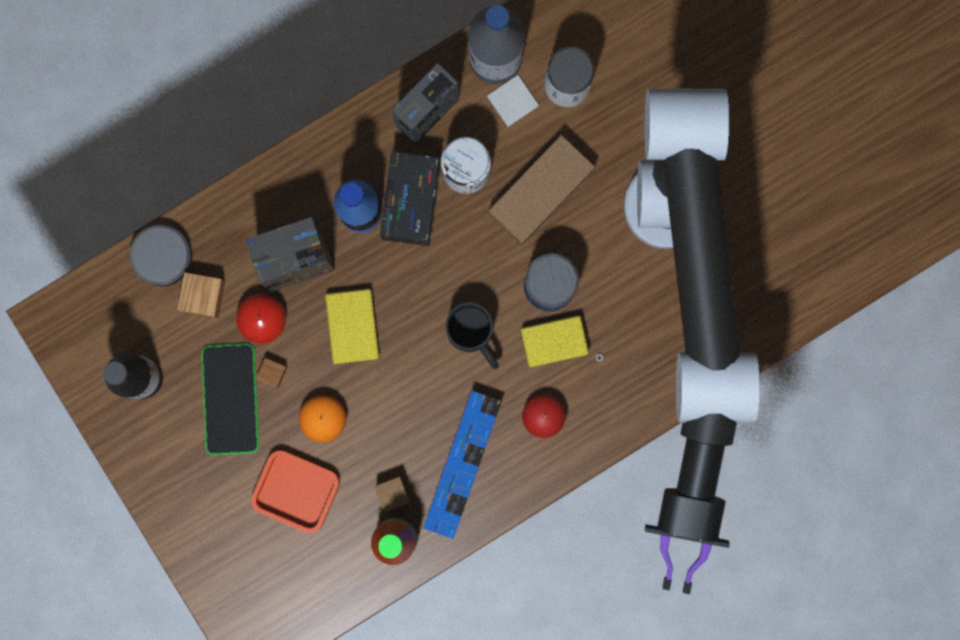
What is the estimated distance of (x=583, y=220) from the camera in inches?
119.68

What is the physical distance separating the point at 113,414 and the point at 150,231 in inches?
10.44

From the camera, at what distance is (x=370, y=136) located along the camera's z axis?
3046 mm

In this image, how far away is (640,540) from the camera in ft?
11.97

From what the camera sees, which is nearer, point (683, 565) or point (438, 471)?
point (438, 471)

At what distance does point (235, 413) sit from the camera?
3017mm

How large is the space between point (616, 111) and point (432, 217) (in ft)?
1.00

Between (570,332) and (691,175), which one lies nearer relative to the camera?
(691,175)

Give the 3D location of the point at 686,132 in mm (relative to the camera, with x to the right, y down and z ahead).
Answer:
(262, -238, 2707)

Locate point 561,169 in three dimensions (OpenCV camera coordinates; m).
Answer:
(0.115, -0.212, 2.999)

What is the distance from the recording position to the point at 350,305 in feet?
9.86

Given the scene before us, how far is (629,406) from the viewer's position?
9.927 ft

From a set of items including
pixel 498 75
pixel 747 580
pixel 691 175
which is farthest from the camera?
pixel 747 580

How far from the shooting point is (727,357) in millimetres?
2765

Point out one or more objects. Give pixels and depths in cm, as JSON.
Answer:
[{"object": "jar", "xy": [466, 165], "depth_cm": 292.4}, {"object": "phone", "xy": [230, 399], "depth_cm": 301.8}]

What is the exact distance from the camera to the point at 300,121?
368.7 cm

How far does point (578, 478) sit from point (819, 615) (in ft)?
2.67

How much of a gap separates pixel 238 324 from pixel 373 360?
199mm
